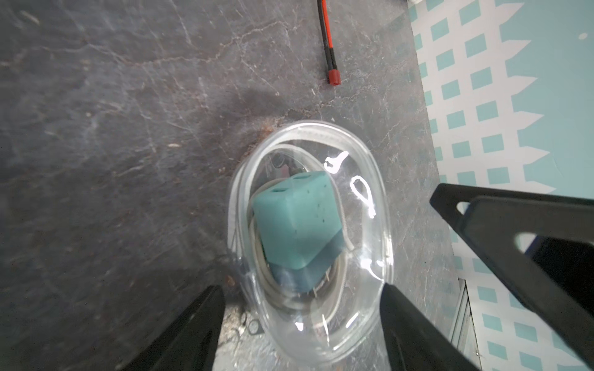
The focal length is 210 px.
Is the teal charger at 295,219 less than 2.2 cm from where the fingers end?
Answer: no
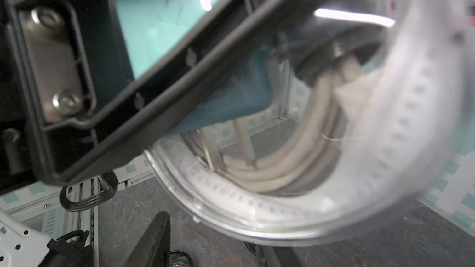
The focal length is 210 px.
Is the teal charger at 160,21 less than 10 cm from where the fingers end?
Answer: yes
